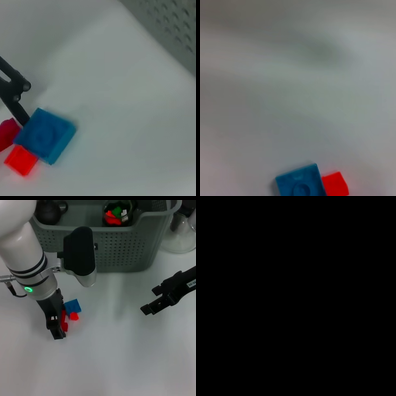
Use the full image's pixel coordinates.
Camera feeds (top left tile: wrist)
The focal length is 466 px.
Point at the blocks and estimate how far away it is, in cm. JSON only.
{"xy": [22, 151], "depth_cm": 32.0}
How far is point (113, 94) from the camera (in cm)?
33.1
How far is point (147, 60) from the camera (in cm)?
33.5
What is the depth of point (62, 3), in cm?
39.3
